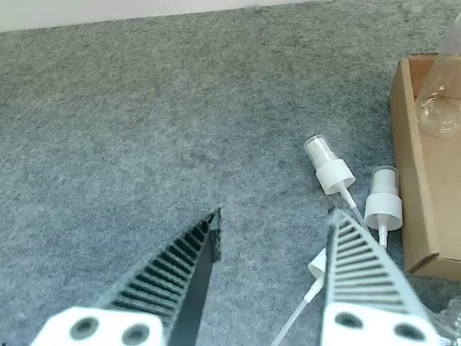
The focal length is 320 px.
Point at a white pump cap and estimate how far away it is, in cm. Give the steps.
Position in the image: (383, 208)
Edge pixels: (366, 206), (401, 206)
Size in the image = 401 - 366 = 35 px
Physical size: about 2.2 cm
Distance from the camera = focal length * physical size / size in the image = 320 * 2.2 / 35 = 20.1 cm
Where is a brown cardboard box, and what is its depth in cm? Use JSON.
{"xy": [425, 214], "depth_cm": 18.0}
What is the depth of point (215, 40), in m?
0.340
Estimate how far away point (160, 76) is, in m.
0.325
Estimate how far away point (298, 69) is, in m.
0.304
